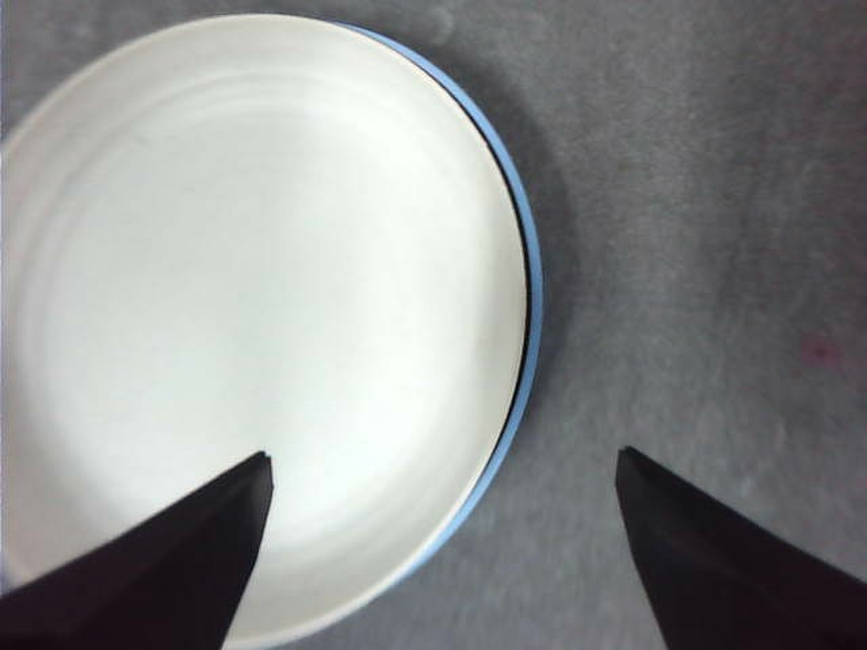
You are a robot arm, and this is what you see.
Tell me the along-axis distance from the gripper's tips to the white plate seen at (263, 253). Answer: That'd be 11.6 cm.
